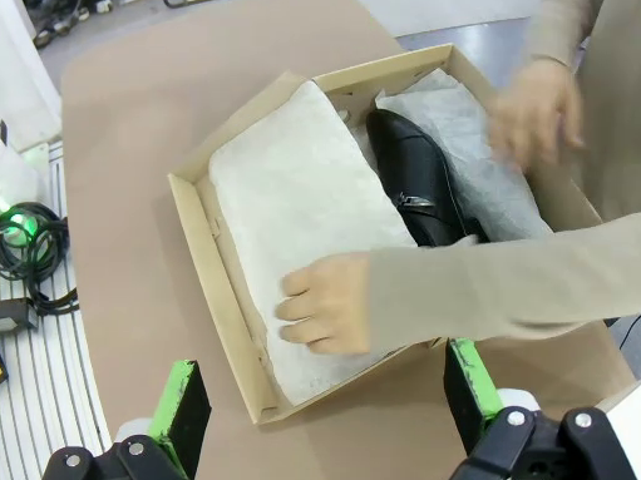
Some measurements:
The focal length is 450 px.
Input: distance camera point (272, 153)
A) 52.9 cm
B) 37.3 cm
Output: A) 52.9 cm
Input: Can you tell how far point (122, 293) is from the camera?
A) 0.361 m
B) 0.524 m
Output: B) 0.524 m
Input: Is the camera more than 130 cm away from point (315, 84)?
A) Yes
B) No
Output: B) No
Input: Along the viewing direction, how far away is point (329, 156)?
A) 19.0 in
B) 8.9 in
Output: A) 19.0 in
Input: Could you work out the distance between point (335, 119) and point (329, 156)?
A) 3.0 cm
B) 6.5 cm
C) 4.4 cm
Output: C) 4.4 cm
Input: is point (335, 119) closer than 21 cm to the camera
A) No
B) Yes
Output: A) No
